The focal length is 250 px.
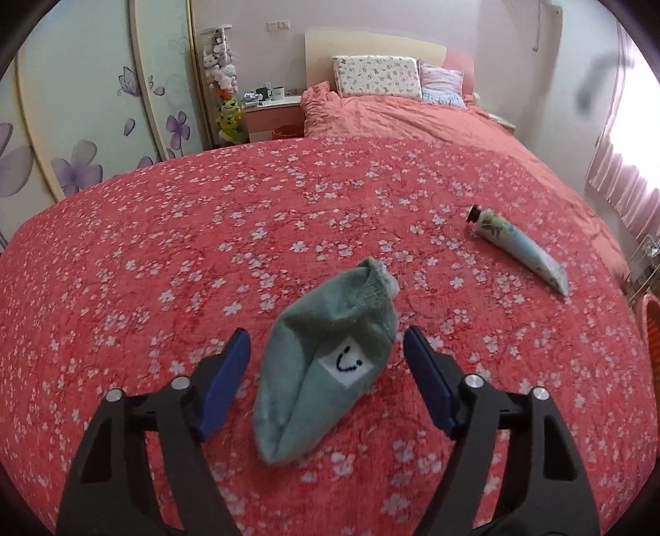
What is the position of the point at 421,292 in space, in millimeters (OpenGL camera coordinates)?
(59, -14, -155)

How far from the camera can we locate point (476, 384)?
0.068 meters

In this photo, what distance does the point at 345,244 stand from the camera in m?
0.182

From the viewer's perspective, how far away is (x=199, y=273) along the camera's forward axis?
0.543 ft

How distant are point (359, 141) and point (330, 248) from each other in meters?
0.211

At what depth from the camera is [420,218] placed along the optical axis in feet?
0.665

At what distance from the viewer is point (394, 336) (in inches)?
4.62

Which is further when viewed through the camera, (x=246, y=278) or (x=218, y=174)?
(x=218, y=174)

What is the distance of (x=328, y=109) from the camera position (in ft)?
3.895

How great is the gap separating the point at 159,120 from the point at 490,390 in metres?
1.671

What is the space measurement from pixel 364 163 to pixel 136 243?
25.3 centimetres

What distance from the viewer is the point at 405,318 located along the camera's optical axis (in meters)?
0.144

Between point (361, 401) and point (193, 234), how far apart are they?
17.9cm

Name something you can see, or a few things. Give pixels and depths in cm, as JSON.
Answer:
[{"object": "cream tube", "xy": [515, 248], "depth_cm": 16.4}, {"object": "flowered red blanket", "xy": [164, 248], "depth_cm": 18.2}, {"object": "green sock", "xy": [325, 355], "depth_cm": 11.5}]

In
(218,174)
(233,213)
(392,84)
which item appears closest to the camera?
(233,213)

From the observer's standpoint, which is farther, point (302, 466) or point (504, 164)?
point (504, 164)

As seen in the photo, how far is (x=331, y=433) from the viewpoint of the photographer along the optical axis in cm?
10.3

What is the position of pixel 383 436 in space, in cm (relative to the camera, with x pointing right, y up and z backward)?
(2.6, -7.9, -10.1)
